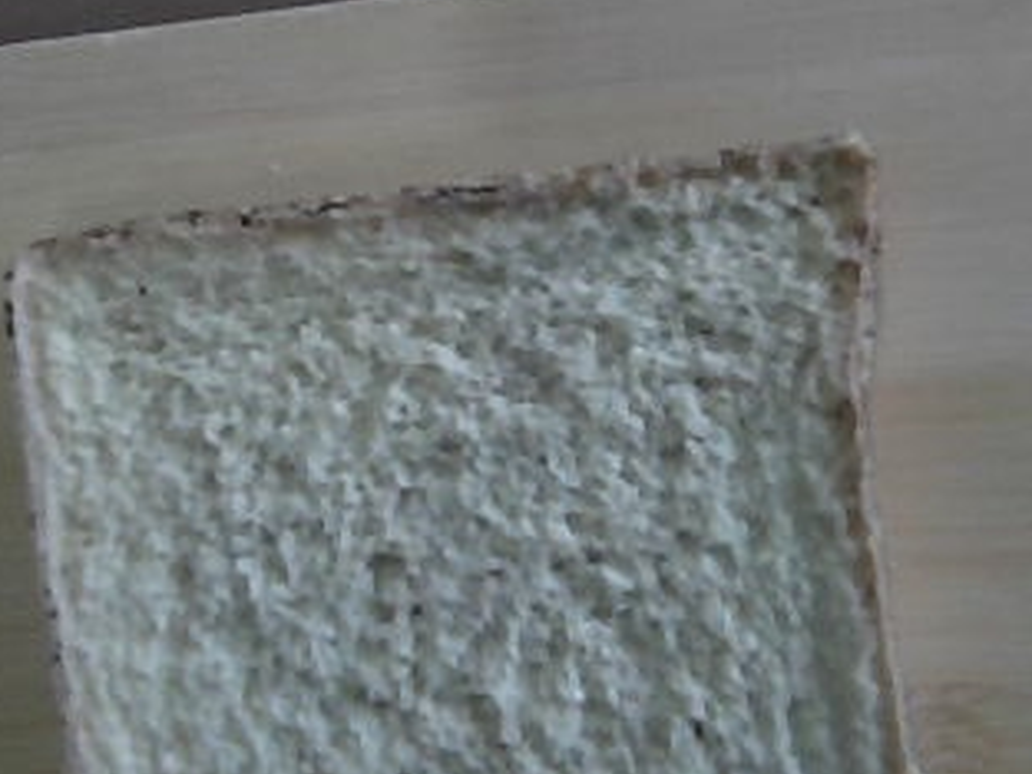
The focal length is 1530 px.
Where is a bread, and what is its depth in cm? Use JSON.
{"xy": [458, 537], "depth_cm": 18.5}
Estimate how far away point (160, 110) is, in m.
0.216
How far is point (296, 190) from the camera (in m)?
0.211
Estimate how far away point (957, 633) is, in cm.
18.8
